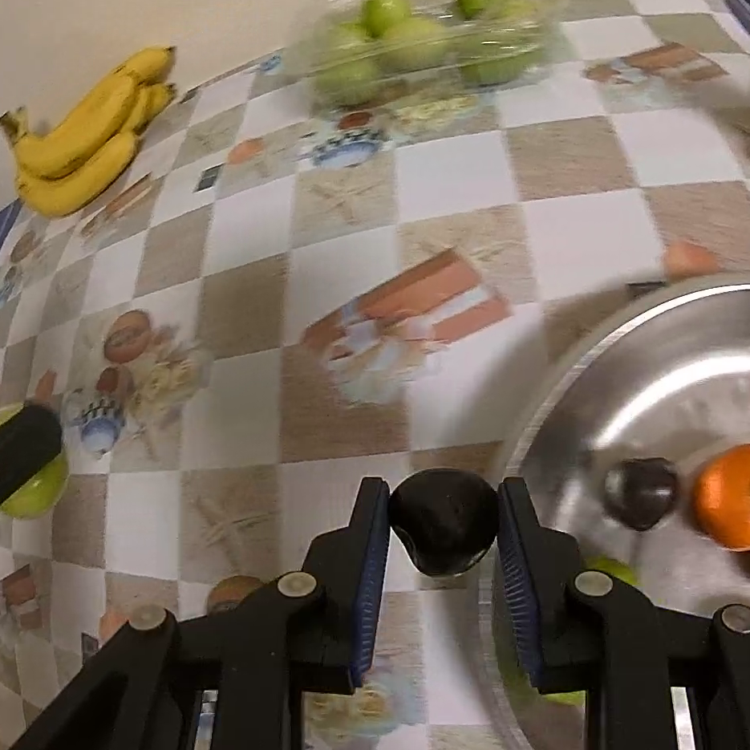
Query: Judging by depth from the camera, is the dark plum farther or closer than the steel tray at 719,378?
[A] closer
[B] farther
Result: A
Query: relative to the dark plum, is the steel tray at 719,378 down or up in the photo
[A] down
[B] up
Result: B
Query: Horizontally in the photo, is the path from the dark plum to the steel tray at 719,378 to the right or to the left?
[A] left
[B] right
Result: B
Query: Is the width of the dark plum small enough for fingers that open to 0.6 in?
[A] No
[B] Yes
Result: A
